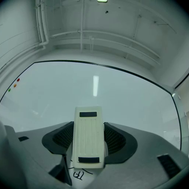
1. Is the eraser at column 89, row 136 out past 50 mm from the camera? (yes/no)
yes
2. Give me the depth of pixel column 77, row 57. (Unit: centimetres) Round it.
111 cm
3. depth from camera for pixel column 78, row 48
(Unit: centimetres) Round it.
157 cm
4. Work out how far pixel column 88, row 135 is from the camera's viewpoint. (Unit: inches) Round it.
3 in
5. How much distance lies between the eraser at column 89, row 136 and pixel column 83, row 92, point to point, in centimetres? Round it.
12 cm
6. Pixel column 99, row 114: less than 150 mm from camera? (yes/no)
yes
